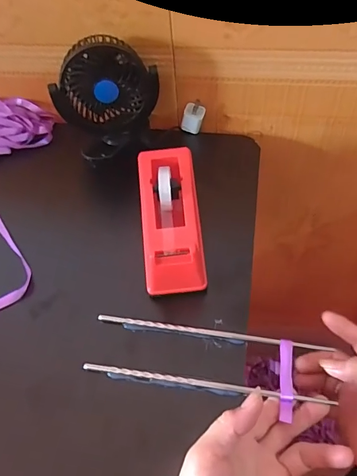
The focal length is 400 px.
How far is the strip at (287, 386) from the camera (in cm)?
34.7
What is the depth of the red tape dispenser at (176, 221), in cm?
41.6
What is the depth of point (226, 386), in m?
0.349
